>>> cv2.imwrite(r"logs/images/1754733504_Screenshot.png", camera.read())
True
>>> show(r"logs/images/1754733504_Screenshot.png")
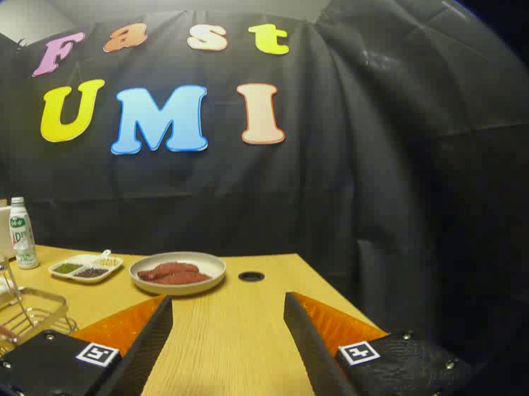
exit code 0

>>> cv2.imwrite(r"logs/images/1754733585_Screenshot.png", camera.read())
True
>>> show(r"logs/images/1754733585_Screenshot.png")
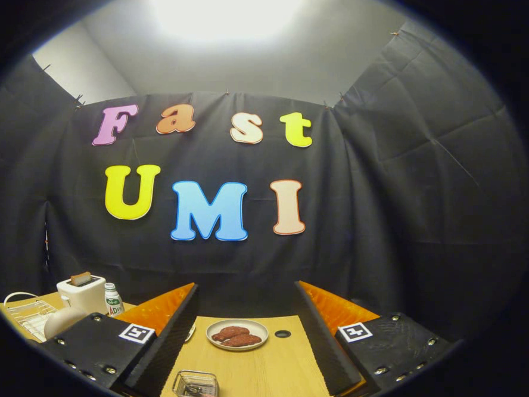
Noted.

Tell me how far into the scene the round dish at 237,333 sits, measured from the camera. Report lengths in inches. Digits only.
18.6

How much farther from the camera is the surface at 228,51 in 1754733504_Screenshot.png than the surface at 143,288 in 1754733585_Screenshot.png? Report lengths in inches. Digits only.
4.5

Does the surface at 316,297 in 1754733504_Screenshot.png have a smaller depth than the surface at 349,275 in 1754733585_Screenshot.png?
Yes.

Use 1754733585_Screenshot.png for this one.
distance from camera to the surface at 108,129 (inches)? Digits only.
31.3

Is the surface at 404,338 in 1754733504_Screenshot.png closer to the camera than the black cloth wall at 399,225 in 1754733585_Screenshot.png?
Yes.

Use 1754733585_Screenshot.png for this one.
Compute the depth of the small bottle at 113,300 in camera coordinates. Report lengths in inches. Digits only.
14.7

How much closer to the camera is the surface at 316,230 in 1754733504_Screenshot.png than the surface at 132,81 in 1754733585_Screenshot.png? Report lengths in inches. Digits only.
27.4

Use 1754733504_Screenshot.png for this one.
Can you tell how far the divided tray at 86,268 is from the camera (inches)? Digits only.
14.7

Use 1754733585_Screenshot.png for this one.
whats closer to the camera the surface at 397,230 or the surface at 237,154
surface at 397,230

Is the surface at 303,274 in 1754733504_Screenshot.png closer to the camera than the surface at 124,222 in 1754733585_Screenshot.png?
Yes.

